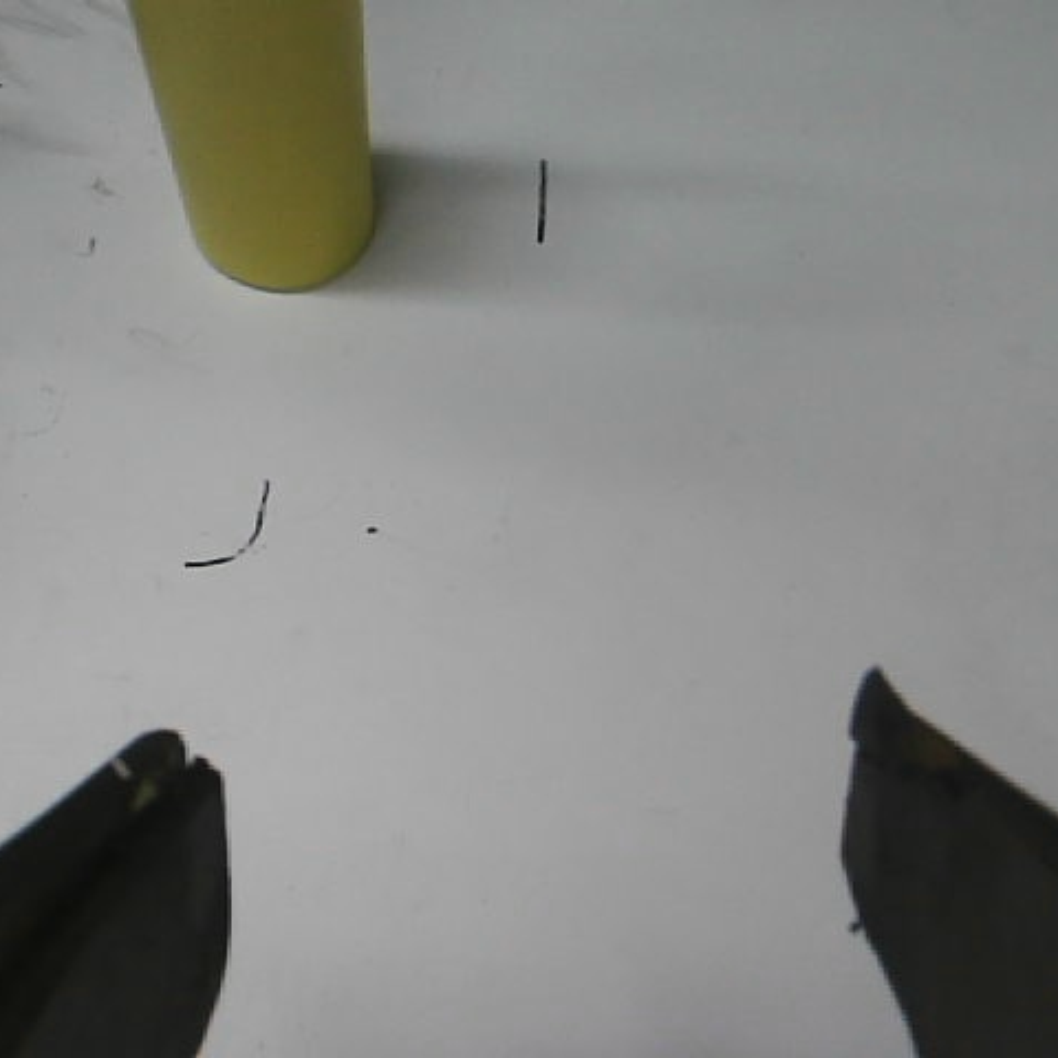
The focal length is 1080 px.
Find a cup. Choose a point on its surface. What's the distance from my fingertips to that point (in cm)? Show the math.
Where the fingertips would meet: pixel (534, 801), depth: about 11.7 cm
Cup: pixel (256, 78), depth: about 28.9 cm
Ahead = object depth - fingertip depth = 28.9 - 11.7 = 17.2 cm
Right of the fingertips: about -6.9 cm
Down from the fingertips: about -14.4 cm
Distance = sqrt(ahead^2 + right^2 + down^2) = sqrt(17.2^2 + (-6.9)^2 + (-14.4)^2) = 23.5 cm
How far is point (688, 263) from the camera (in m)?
0.394
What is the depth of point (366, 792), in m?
0.303
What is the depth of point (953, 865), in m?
0.091
